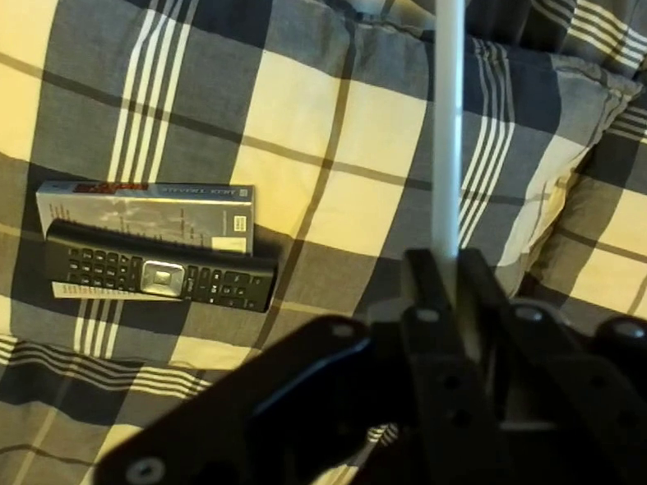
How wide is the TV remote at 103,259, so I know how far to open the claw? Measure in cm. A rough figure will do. 4 centimetres
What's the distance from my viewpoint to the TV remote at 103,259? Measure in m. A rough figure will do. The camera is 0.49 metres from the TV remote at 103,259.
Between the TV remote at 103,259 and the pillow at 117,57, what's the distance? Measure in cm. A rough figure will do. Estimated: 16 centimetres.
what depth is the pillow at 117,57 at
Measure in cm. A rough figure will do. The camera is 46 centimetres from the pillow at 117,57.
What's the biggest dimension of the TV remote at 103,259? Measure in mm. around 185 millimetres
